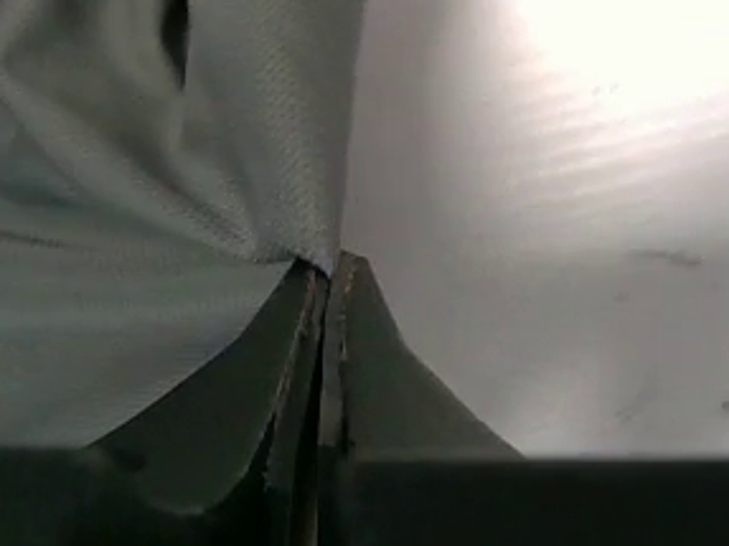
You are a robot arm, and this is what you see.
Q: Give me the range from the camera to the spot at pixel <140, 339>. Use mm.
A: 239mm.
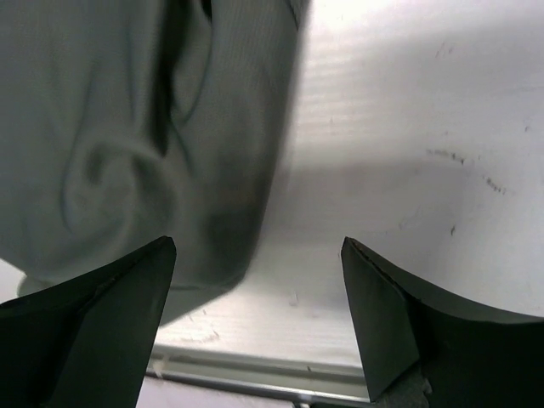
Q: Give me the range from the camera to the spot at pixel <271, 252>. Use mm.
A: 184mm.
